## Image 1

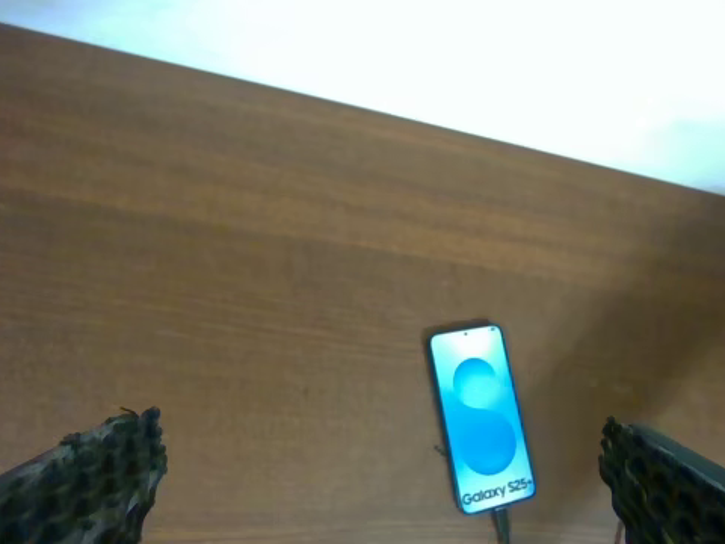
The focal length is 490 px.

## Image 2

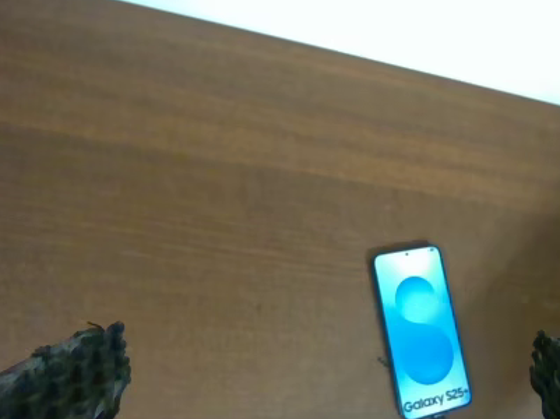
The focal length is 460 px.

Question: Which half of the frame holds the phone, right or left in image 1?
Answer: right

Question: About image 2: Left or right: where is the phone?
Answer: right

